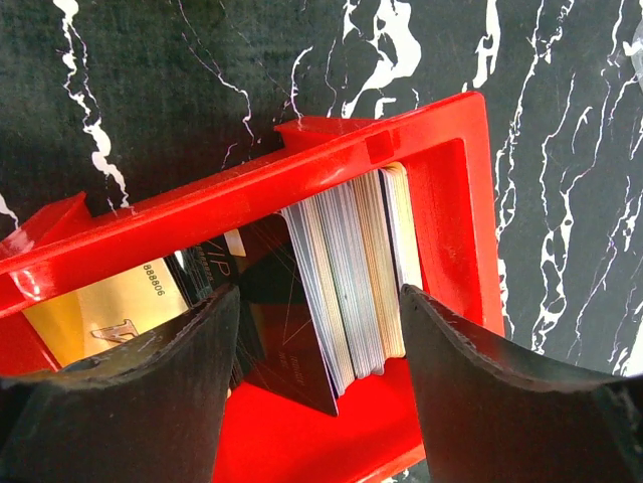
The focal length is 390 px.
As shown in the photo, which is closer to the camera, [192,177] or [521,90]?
[192,177]

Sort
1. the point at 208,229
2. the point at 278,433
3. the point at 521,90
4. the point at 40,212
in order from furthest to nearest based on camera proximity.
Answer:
the point at 521,90 > the point at 278,433 > the point at 40,212 > the point at 208,229

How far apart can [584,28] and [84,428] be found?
10.88 inches

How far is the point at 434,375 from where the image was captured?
0.104 m

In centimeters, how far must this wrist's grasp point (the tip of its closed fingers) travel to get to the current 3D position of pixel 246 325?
3.4

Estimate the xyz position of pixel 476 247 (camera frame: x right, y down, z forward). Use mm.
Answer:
(47, 0, 121)

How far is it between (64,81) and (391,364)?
0.542 ft

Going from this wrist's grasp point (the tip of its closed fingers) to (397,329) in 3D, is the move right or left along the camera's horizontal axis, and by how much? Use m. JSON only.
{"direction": "right", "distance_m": 0.031}

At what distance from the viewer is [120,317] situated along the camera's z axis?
147mm

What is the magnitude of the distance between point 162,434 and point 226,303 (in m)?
0.054

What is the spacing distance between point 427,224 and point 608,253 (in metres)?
0.220

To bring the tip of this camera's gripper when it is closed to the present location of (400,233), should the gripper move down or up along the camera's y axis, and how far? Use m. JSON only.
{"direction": "up", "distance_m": 0.024}

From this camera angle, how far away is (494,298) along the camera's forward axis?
0.430 ft

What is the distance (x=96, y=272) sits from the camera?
83 mm

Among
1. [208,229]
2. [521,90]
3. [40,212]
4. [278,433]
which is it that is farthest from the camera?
[521,90]

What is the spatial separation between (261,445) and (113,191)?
115 mm

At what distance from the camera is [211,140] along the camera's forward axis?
158mm

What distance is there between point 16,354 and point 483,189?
16.7 cm

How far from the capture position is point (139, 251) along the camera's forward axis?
8.6 cm

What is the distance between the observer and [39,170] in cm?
13.9

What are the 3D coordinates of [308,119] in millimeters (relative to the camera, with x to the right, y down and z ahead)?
(-7, -52, 163)

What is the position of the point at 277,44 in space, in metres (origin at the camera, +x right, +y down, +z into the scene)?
(-0.019, -0.080, 0.157)

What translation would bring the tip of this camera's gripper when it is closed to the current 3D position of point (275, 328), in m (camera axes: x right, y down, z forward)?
(-0.017, 0.011, -0.002)

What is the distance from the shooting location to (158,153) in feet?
0.499

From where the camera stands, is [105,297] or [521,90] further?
[521,90]

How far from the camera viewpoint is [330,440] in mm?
150
